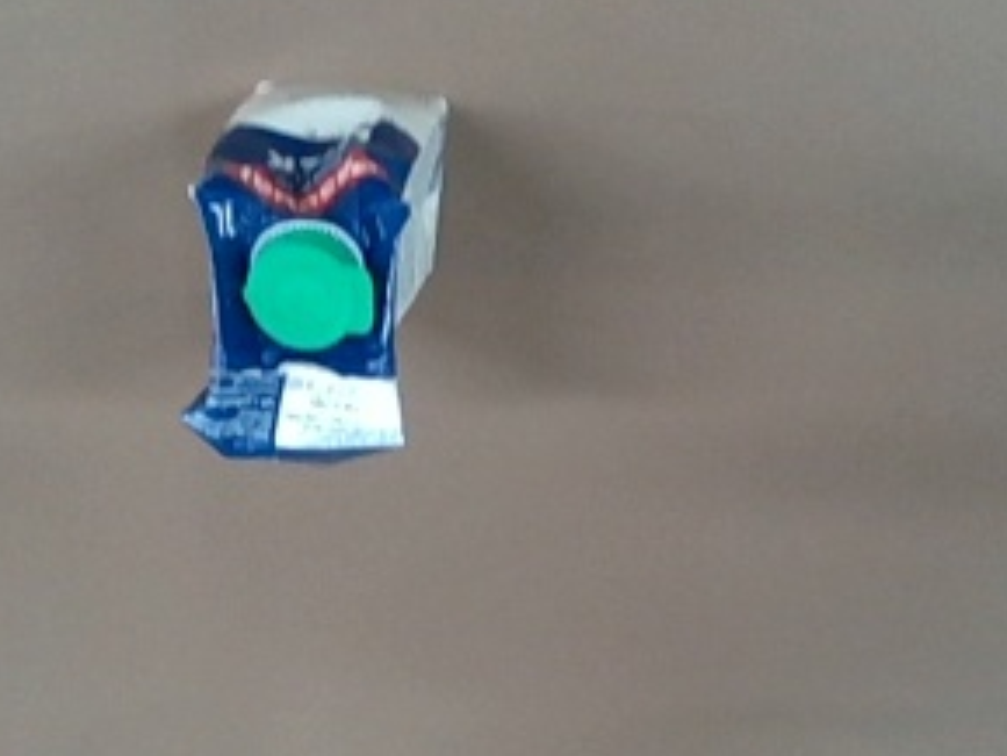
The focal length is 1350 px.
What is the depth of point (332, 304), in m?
0.361
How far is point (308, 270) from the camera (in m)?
0.357
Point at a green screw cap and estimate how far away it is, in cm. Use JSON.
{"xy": [311, 297], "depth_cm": 36.0}
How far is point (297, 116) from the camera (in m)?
0.439
